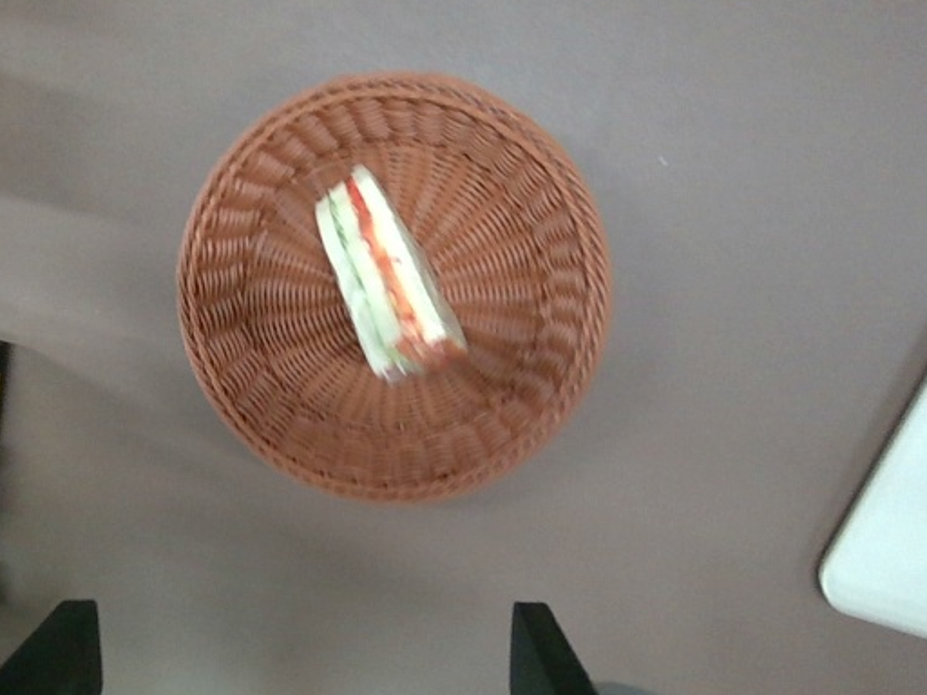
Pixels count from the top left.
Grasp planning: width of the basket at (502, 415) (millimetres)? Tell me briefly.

From the image, the width of the basket at (502, 415) is estimated at 291 mm.

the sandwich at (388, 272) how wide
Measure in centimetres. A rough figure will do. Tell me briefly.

The breadth of the sandwich at (388, 272) is about 5 cm.

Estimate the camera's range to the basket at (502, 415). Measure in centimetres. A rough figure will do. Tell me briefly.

The camera is separated from the basket at (502, 415) by 52 cm.

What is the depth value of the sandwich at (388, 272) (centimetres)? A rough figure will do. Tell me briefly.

The camera is separated from the sandwich at (388, 272) by 43 cm.

